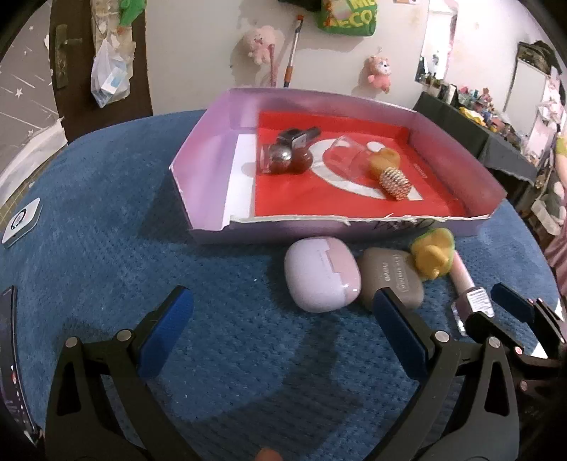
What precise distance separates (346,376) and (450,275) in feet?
0.43

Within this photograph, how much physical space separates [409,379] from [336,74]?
1.46m

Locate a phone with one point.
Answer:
[8, 355]

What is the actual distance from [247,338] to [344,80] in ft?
4.80

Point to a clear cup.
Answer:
[345,156]

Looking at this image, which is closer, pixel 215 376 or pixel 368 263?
pixel 215 376

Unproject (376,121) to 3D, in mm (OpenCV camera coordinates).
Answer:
(155, -172, 304)

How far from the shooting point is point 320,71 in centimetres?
107.0

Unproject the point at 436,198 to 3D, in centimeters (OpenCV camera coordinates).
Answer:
(19.3, -3.5, 22.3)

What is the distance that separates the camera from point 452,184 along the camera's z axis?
23.4 cm

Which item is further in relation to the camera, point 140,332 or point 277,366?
point 277,366

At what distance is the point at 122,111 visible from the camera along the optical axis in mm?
766

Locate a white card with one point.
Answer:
[22,222]

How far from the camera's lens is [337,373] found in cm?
10.4

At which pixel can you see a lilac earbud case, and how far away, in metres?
(320,275), 0.125 metres

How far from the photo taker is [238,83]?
1099mm

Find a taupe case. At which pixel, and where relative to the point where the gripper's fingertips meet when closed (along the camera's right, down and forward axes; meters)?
(392, 277), offset (0.075, -0.001, 0.001)

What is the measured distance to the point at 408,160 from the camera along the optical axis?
285 millimetres

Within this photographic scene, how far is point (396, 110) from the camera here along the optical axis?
28.9 centimetres

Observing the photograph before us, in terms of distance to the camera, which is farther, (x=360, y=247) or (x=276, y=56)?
(x=276, y=56)

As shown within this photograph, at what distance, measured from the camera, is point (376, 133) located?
0.32 metres

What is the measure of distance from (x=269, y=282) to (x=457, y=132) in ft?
4.71

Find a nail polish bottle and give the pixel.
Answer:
(468,294)
